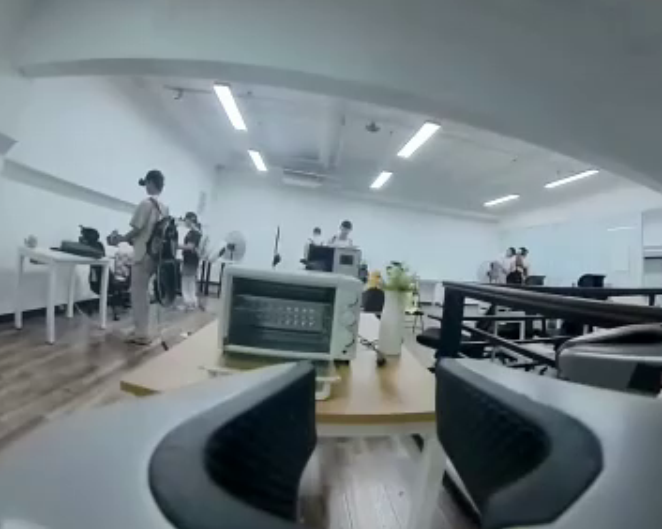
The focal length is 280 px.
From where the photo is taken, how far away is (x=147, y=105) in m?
3.45

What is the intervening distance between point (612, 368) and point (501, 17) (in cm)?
271.5

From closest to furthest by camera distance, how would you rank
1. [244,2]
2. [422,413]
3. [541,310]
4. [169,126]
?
1. [422,413]
2. [541,310]
3. [244,2]
4. [169,126]

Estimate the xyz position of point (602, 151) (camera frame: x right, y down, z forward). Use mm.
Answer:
(2309, -927, 1591)

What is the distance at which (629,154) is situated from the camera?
1.61 meters

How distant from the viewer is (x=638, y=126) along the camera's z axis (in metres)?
1.60

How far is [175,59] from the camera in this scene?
1.38 m

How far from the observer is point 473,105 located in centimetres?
150.8

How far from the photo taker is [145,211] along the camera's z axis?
252.5 centimetres

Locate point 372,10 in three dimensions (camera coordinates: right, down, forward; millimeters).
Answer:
(206, -1698, 1427)

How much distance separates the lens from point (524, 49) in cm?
149.9

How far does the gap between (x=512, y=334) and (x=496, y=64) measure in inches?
95.06

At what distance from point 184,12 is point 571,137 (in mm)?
2989

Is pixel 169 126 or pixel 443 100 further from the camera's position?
pixel 169 126

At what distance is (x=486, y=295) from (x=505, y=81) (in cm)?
159.8

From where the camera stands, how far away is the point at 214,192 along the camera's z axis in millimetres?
5477

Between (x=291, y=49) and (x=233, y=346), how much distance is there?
162.2 cm

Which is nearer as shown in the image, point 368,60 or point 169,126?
point 368,60

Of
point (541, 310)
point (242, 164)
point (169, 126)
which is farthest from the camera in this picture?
point (242, 164)

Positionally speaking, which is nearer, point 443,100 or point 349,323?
point 349,323

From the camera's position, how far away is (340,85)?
1523mm

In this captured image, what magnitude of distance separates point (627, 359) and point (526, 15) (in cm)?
296.0

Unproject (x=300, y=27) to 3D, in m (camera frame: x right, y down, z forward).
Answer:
(-0.251, -1.460, 1.413)
